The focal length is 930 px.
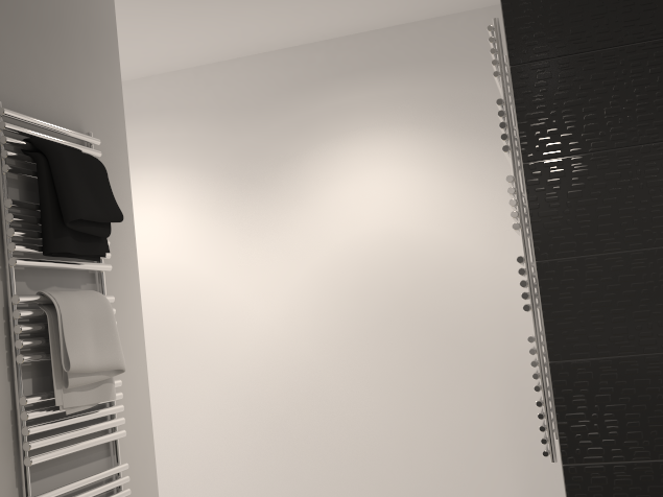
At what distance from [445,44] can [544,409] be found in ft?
6.00

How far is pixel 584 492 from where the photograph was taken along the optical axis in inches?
101

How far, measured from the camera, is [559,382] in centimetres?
261

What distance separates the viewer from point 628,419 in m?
2.56

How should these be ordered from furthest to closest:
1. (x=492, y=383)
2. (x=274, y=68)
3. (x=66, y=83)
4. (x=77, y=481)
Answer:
1. (x=274, y=68)
2. (x=492, y=383)
3. (x=66, y=83)
4. (x=77, y=481)

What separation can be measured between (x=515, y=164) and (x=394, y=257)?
4.21ft

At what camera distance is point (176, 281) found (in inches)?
165

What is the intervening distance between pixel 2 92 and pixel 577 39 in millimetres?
1563

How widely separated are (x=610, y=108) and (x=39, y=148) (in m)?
1.54

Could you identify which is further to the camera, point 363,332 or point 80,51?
point 363,332

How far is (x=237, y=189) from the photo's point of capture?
4146mm

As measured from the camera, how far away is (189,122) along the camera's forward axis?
4.22 m

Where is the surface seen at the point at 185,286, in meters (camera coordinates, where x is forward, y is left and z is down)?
(4.19, 0.67, 0.17)

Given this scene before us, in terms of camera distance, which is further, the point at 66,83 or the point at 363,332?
the point at 363,332

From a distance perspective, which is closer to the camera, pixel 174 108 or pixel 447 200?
pixel 447 200

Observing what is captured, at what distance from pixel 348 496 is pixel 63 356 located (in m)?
2.06

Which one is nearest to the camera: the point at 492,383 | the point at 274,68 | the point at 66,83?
the point at 66,83

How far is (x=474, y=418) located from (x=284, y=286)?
3.19ft

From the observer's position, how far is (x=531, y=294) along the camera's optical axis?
8.84ft

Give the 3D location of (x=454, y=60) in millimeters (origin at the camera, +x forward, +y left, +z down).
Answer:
(3928, -513, -790)

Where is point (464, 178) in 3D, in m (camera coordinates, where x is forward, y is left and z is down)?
(3.89, -0.55, -0.29)

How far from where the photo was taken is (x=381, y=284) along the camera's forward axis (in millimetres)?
3959

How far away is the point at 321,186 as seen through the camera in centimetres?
405
